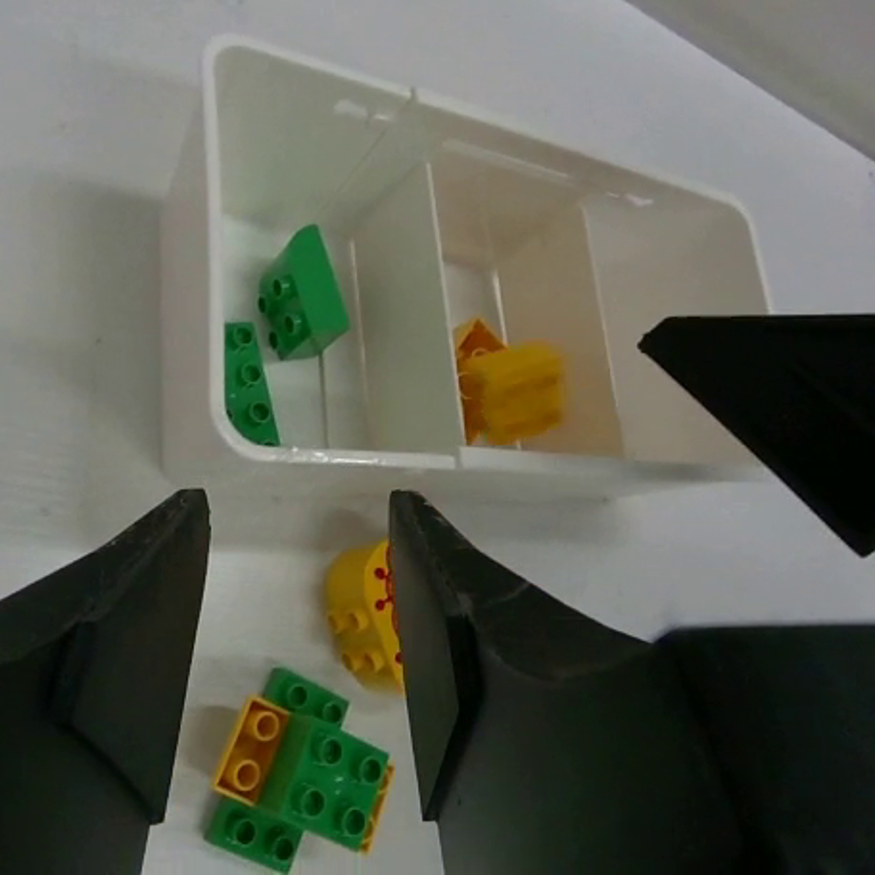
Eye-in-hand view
Input: How far left or right should I steer the arm to line up with the green block at (302, 304) in inches? Digits only. Positive means left.
Output: 0.3
Input: Along the direction of approach, how far does the green block at (302, 304) lie ahead of the tips in inches? Digits only.
Output: 5.6
